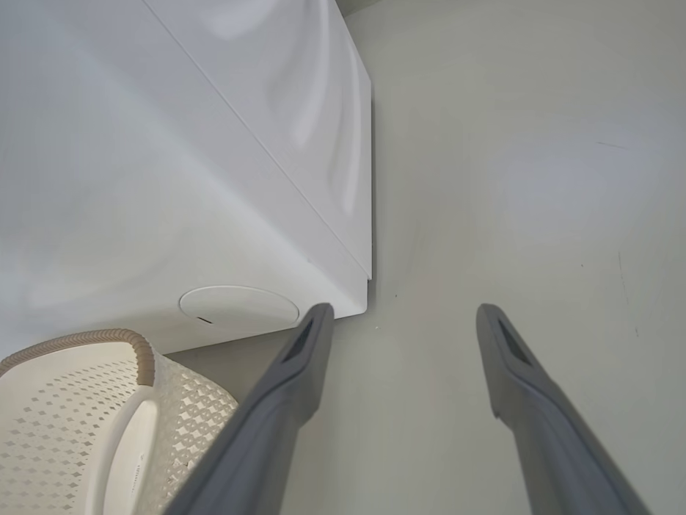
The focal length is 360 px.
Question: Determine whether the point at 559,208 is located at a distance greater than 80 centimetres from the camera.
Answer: No.

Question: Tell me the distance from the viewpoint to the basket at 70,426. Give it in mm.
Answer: 444

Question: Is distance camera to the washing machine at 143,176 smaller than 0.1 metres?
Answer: No.

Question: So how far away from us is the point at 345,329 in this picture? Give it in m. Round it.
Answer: 0.38

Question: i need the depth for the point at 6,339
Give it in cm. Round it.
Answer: 41

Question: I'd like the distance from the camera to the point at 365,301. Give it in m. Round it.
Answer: 0.35

